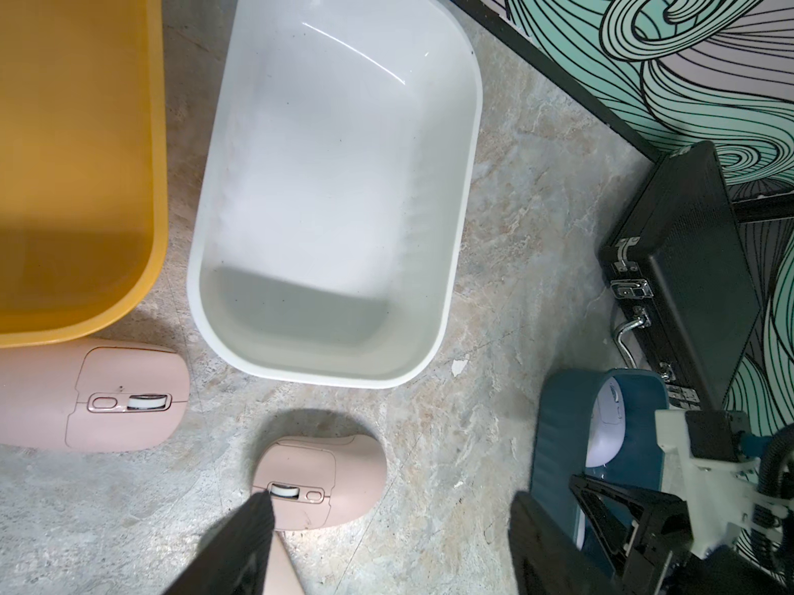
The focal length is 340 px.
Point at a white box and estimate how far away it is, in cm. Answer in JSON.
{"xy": [330, 184], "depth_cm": 26.3}
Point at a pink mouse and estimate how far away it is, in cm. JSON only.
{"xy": [325, 480], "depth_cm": 23.8}
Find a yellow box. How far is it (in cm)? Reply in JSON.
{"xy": [34, 158], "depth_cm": 18.4}
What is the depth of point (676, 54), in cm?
37.7
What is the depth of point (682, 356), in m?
0.441
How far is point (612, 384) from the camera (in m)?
0.402
